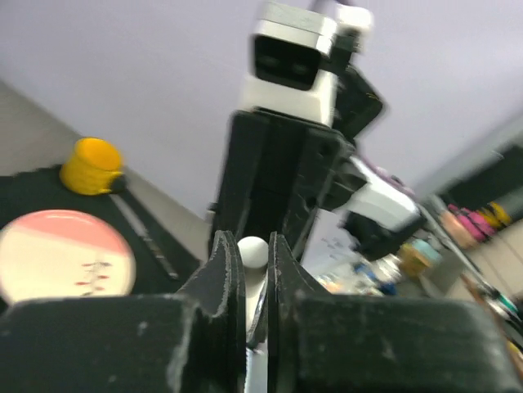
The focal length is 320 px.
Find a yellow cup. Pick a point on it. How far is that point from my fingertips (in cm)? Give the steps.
Where the fingertips would meet: pixel (255, 237), depth ≈ 14.9 cm
Yellow cup: pixel (95, 164), depth ≈ 60.6 cm
Forward = object depth − fingertip depth = 60.6 − 14.9 = 45.7 cm
Right of the fingertips ≈ -31.5 cm
Down from the fingertips ≈ -8.3 cm
Straight-line distance = √(forward² + right² + down²) = √(45.7² + (-31.5)² + (-8.3)²) = 56.1 cm
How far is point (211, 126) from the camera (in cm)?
76.8
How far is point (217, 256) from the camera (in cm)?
10.6
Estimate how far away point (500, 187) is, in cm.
87.6
